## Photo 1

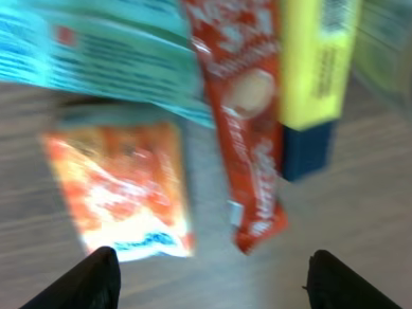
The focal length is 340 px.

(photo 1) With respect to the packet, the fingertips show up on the right side of the frame.
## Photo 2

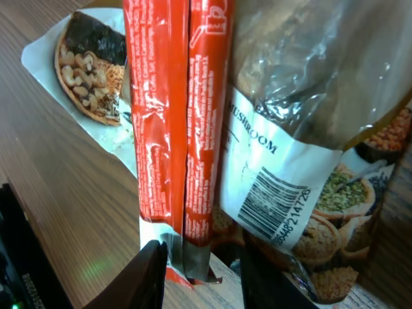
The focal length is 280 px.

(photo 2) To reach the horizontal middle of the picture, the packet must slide left.
